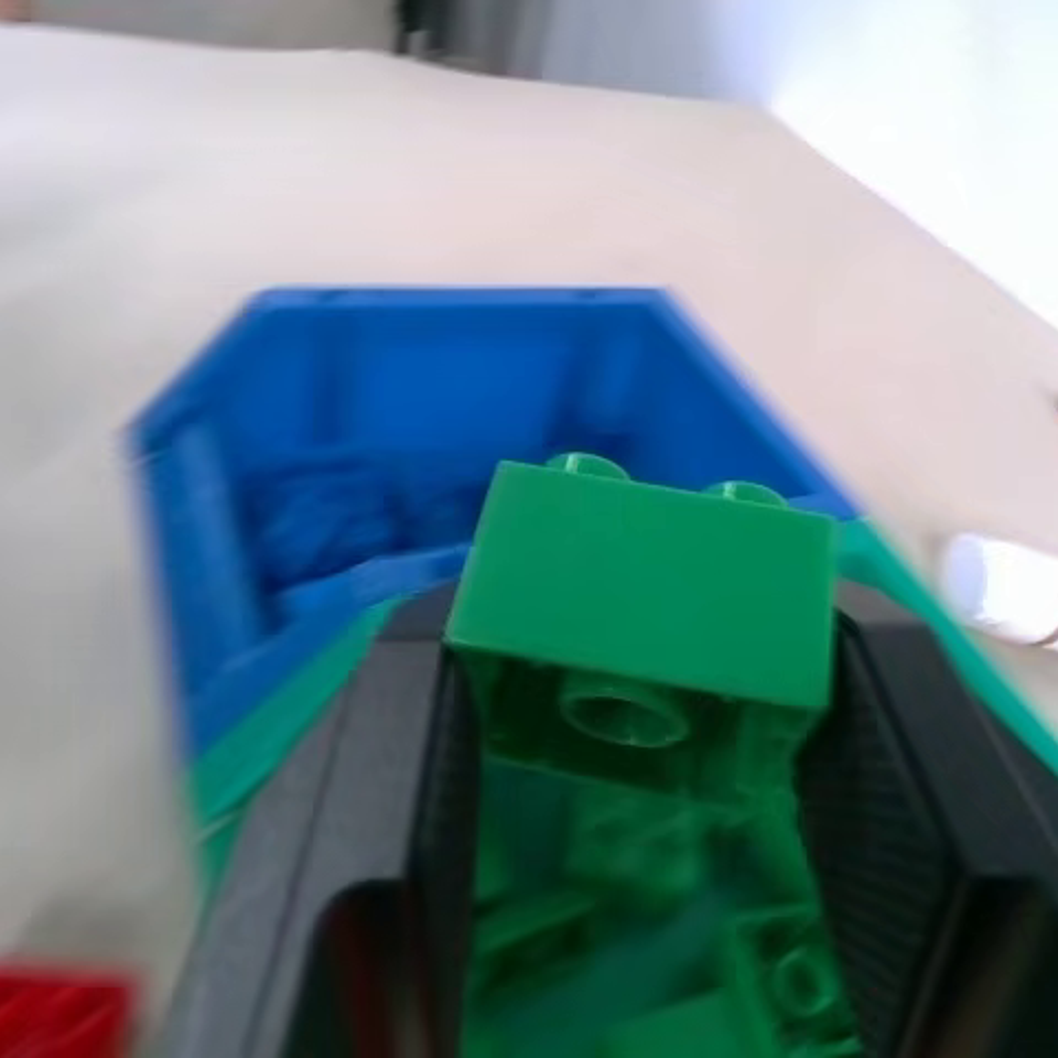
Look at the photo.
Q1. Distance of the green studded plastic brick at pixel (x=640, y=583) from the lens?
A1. About 7.6cm.

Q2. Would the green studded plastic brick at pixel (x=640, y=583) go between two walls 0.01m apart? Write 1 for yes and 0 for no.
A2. 0

